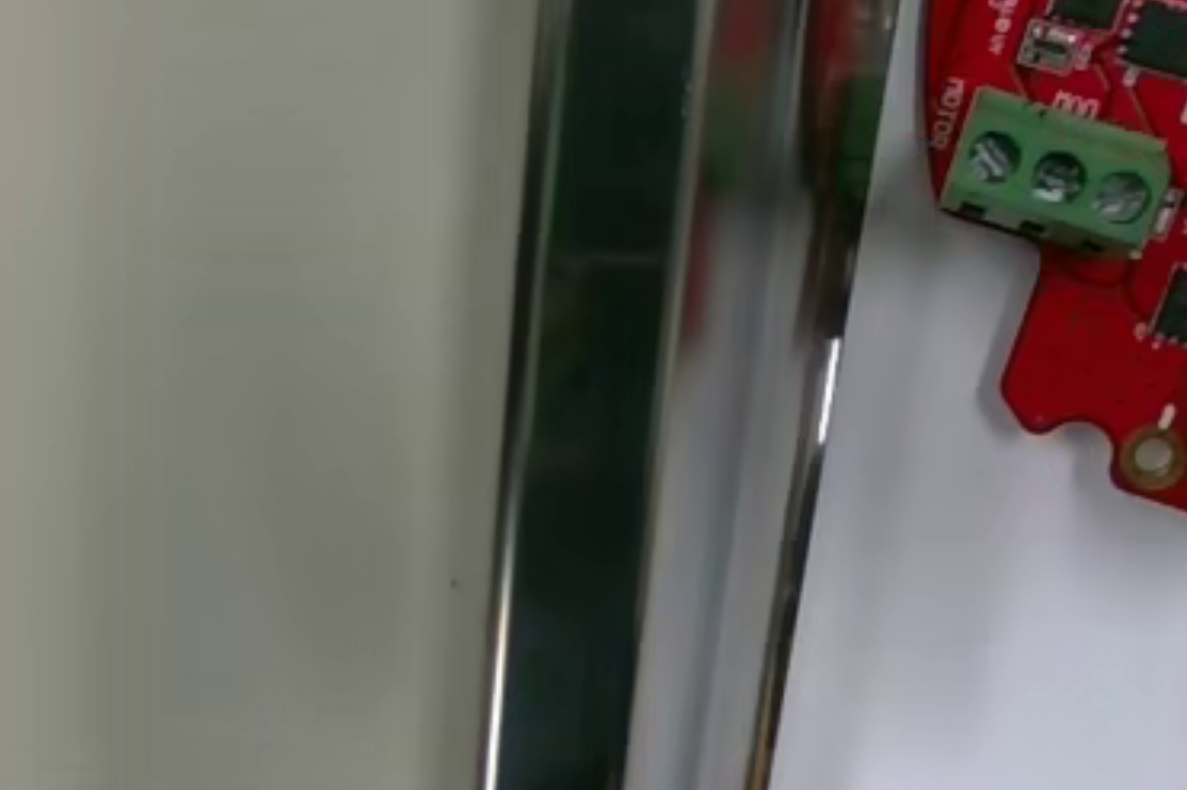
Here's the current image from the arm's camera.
**Question:** Estimate the physical length of the green connector near (1038, 171) from the picture. [centimetres]
**Answer:** 1.5 cm

**Question:** How far is it from the green connector near (1038, 171) over to the circuit board near (1108, 36)? [centimetres]
**Answer:** 1.8 cm

